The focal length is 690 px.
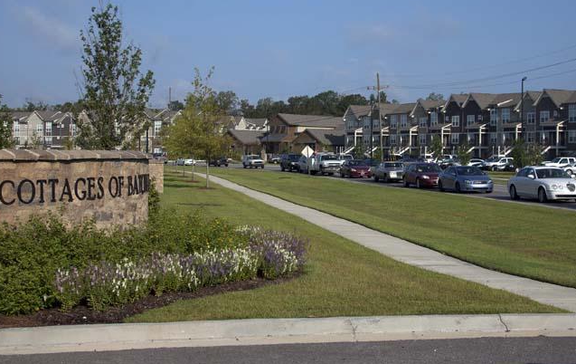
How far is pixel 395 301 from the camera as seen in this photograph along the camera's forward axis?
840cm

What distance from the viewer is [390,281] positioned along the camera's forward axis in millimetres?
9731

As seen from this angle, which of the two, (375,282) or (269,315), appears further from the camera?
(375,282)

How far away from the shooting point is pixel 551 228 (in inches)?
719

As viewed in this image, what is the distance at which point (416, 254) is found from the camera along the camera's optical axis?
12.8m

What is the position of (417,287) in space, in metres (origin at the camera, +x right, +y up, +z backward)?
(1.74, -1.41, -9.31)

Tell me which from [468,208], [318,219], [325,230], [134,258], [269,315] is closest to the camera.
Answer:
[269,315]

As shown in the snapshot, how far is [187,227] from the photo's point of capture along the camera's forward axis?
1074cm

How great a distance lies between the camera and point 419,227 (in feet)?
61.2

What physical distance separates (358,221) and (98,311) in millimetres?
11706

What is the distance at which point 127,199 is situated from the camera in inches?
439

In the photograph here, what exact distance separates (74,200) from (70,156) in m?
0.67

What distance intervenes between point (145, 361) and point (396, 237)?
383 inches

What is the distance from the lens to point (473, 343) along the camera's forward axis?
7.16 m

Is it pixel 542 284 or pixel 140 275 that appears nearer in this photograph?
pixel 140 275

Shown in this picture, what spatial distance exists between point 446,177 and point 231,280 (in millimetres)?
28410

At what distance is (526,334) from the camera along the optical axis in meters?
7.55

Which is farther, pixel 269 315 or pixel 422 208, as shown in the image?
pixel 422 208

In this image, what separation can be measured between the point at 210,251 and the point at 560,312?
15.4 ft

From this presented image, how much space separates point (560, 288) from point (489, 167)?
228 feet

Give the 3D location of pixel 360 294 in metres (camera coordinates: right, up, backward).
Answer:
(0.91, -1.42, -8.74)

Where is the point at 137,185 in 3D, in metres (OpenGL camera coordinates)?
(-2.48, -0.05, -11.50)

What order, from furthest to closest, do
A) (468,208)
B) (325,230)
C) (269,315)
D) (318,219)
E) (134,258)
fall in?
1. (468,208)
2. (318,219)
3. (325,230)
4. (134,258)
5. (269,315)
